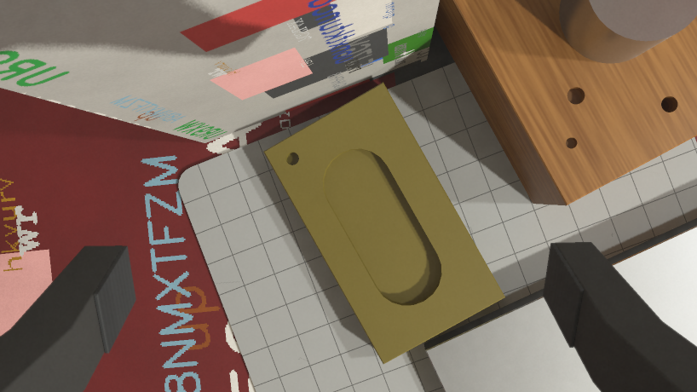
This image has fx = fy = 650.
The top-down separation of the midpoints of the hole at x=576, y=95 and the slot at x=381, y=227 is 3.6 inches.
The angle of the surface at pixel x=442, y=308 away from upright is 90°.
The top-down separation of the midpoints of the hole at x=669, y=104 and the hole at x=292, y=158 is 5.9 inches.
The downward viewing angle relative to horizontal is 86°.
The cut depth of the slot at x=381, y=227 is 0.2 inches.
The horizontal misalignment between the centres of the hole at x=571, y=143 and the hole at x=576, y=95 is 0.7 inches.
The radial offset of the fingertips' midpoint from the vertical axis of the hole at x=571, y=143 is 3.3 inches.
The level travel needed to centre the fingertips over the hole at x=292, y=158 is 1.9 inches.
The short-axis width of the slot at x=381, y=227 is 1.2 inches.
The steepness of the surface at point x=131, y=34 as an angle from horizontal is 90°.
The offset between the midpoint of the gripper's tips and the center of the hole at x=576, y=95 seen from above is 3.7 inches.
